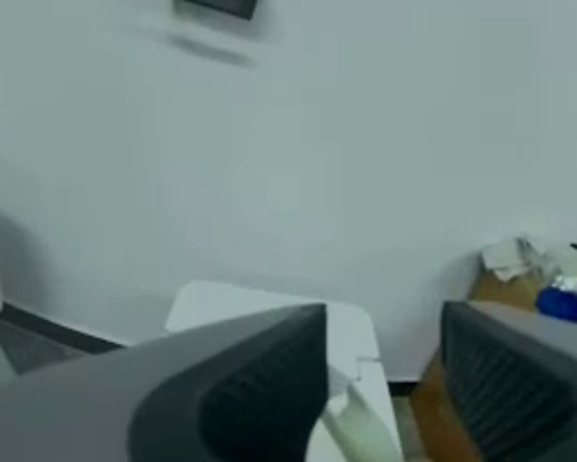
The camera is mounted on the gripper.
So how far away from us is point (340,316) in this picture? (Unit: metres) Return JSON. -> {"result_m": 0.728}
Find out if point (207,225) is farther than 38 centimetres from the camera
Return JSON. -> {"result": true}
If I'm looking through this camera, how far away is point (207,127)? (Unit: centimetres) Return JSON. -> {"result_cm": 66.5}
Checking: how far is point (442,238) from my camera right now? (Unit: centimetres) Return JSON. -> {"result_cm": 77.2}
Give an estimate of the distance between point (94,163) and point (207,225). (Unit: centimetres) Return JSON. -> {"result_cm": 28.8}
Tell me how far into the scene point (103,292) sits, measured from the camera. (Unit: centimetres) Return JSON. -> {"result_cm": 92.6}
